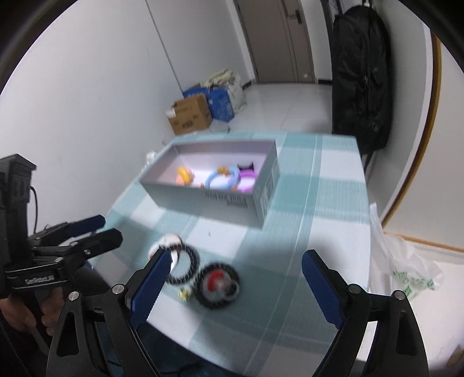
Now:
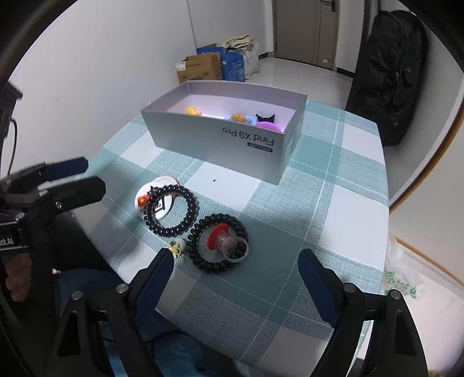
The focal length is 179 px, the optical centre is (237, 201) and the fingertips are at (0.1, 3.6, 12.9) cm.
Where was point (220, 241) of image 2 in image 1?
[217, 284]
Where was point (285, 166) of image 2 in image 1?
[266, 211]
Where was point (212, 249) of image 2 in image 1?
[212, 291]
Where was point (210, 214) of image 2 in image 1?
[209, 263]
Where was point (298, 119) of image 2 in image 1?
[270, 166]
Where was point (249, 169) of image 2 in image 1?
[235, 220]
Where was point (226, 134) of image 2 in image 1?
[209, 198]
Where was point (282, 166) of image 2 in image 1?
[261, 214]
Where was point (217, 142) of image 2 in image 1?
[204, 203]
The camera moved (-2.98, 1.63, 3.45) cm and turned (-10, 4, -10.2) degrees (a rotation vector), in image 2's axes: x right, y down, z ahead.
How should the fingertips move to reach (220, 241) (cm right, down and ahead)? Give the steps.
In image 1: (217, 284)
Lens distortion: too large to triangulate
Estimated depth ~ 13.2 cm
Right of the camera = (x - centre x) * depth / focal length = (220 - 237) * 13.2 / 179 = -1.3 cm
Down from the camera = (y - centre y) * depth / focal length = (241 - 201) * 13.2 / 179 = 2.9 cm
Offset = (right, down, depth) - fingertips = (-1.3, 2.9, 13.2) - (0.1, 3.6, 12.9) = (-1.4, -0.7, 0.3) cm
Between the fingers? yes
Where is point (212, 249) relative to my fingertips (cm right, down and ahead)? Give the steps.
In image 1: (212, 291)
Lens distortion: too large to triangulate
Estimated depth ~ 13.5 cm
Right of the camera ~ -2.0 cm
Down from the camera ~ 3.8 cm
Offset = (right, down, depth) - fingertips = (-2.0, 3.8, 13.5) - (0.1, 3.6, 12.9) = (-2.1, 0.2, 0.6) cm
Between the fingers? maybe
